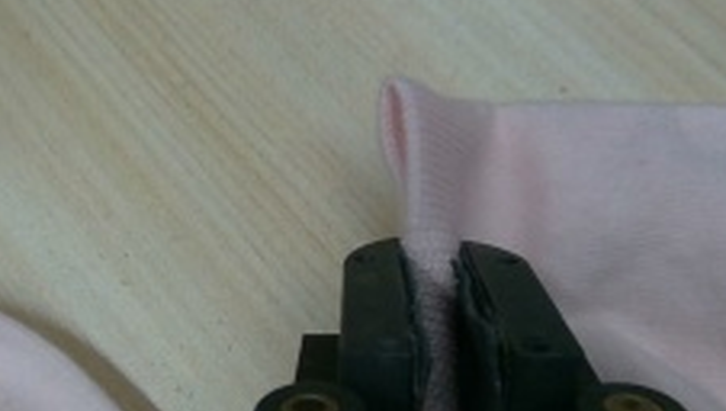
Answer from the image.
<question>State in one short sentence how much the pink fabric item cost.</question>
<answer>I can't tell its price from the photo.</answer>
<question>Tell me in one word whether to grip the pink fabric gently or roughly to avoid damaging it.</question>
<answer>Gently</answer>
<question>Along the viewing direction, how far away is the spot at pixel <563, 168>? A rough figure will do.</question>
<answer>10cm</answer>
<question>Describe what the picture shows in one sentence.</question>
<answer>A black two-fingered gripper is pinching the ribbed edge of a pale pink piece of fabric on a light wood-grain surface, with another pale pink object partly visible at the lower left.</answer>
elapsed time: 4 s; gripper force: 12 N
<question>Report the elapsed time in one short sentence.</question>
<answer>The elapsed time is 4 s.</answer>
